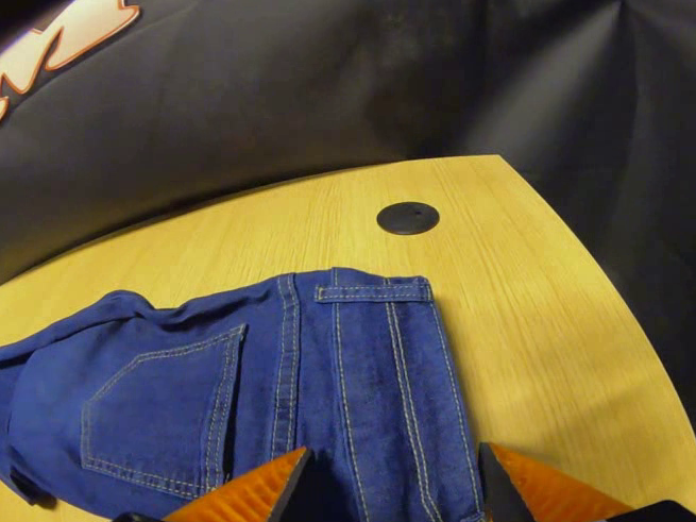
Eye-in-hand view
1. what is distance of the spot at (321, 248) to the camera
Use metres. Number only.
0.306
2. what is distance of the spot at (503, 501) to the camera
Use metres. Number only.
0.087
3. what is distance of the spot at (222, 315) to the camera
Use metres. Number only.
0.229
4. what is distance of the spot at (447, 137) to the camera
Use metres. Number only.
0.403
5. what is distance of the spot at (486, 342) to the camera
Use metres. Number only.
0.199
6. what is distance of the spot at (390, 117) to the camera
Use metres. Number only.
0.378
